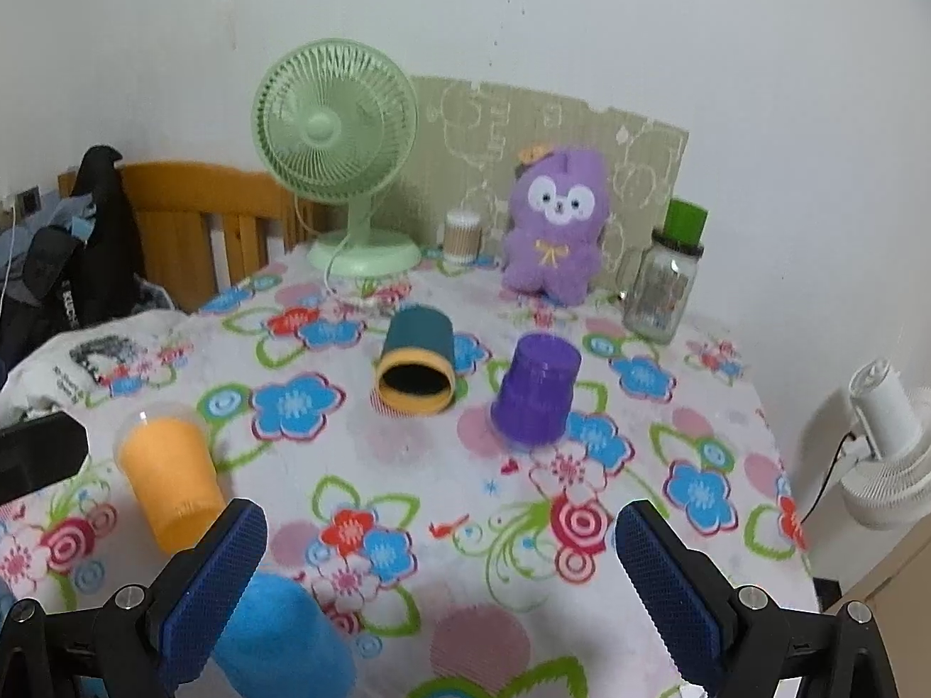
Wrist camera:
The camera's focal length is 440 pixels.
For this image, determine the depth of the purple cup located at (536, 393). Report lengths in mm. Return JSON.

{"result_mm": 327}

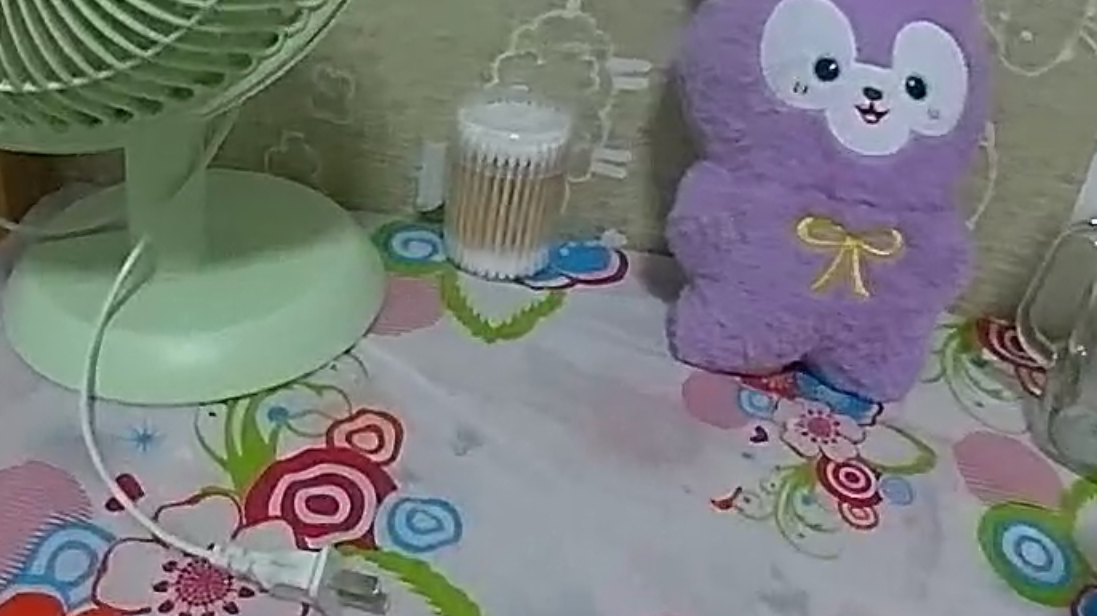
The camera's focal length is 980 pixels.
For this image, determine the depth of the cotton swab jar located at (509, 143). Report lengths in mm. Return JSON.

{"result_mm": 422}

